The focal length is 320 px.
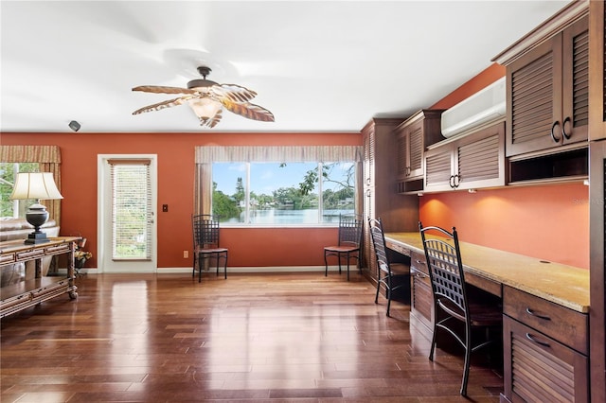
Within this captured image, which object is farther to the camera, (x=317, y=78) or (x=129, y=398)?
(x=317, y=78)

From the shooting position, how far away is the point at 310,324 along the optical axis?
10.3ft

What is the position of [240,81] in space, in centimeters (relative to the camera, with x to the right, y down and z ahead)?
(-63, -121, 325)

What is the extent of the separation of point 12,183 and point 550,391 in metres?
7.36

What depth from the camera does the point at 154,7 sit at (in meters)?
2.03

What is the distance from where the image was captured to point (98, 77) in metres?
3.15

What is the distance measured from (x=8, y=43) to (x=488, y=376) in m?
4.36

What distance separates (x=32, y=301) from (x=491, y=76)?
5048 mm

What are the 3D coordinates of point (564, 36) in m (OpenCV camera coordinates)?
(1.40, -0.89, 1.72)

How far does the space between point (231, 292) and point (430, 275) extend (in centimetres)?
272

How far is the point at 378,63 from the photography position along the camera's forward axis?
2871 mm

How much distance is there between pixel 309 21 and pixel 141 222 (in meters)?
4.68

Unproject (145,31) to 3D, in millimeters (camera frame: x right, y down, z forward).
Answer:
(-1137, -1226, 2312)

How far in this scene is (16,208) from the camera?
17.8 feet

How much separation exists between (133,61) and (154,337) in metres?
2.45

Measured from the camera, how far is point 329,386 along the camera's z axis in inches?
83.5

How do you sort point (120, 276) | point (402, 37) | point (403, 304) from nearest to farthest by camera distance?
point (402, 37) → point (403, 304) → point (120, 276)

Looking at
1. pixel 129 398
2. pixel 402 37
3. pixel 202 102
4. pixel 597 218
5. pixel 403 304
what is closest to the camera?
pixel 597 218

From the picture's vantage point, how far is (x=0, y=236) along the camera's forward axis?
3816mm

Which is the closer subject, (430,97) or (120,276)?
(430,97)

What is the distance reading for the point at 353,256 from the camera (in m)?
5.29

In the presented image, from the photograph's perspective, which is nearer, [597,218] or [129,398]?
[597,218]

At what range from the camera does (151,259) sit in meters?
5.53
